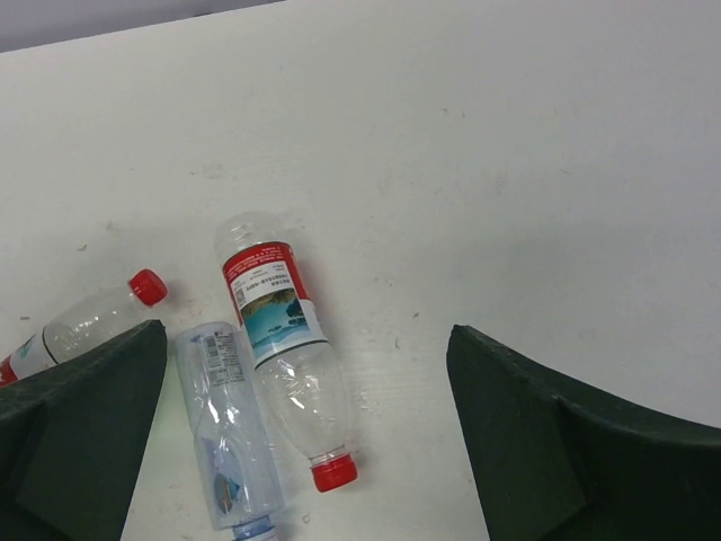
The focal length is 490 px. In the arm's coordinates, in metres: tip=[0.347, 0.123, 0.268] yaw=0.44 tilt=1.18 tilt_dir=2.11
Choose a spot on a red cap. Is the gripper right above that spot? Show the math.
Red cap: at (334, 473)
Where the gripper would land: (390, 387)
Offset right in the image ~ -0.040 m
Offset up in the image ~ -0.063 m
Image right, in the arm's axes = (cos(yaw), sin(yaw)) = (cos(0.44), sin(0.44)) = (0.905, 0.426)
Image up, in the arm's axes = (-sin(yaw), cos(yaw)) = (-0.426, 0.905)
Move = offset right * image right + offset up * image up = -0.040 * (0.905, 0.426) + (-0.063) * (-0.426, 0.905) = (-0.009, -0.074) m
Goal = tip + move = (0.347, 0.123) + (-0.009, -0.074) = (0.338, 0.049) m
Length of the move = sqrt((-0.009)**2 + (-0.074)**2) = 0.075 m
Lined up (within 0.02 m)? 0.075 >= 0.02, so no
